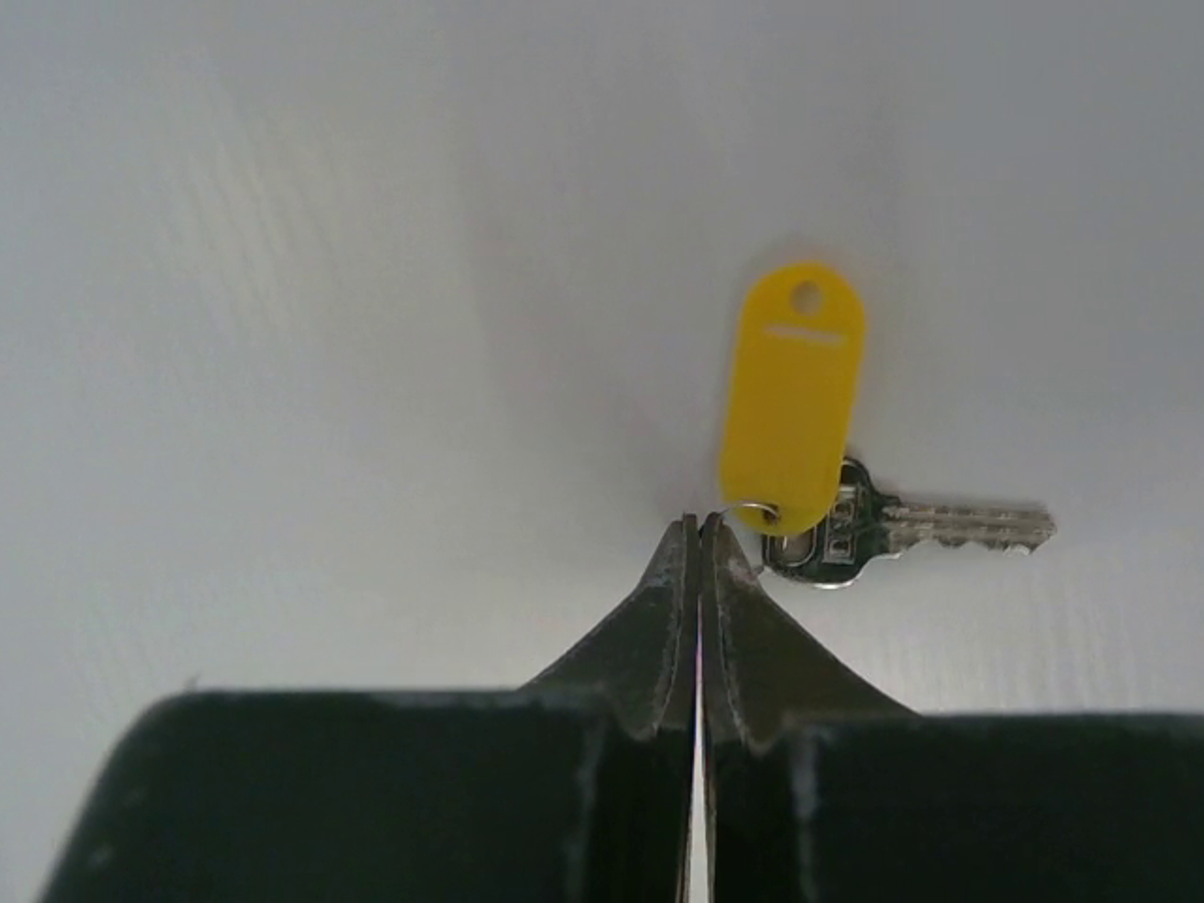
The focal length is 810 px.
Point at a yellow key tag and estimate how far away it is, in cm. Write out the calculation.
Location: (798, 339)
Opposite edges: (770, 535), (812, 261)
Size in pixels = √((812 − 770)² + (535 − 261)²) = 277 px
Physical size ≈ 5.0 cm
Distance = focal length × physical size / size in pixels = 810 × 5.0 / 277 = 14.6 cm
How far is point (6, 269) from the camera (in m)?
0.161
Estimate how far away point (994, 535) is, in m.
0.153
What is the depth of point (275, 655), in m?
0.172
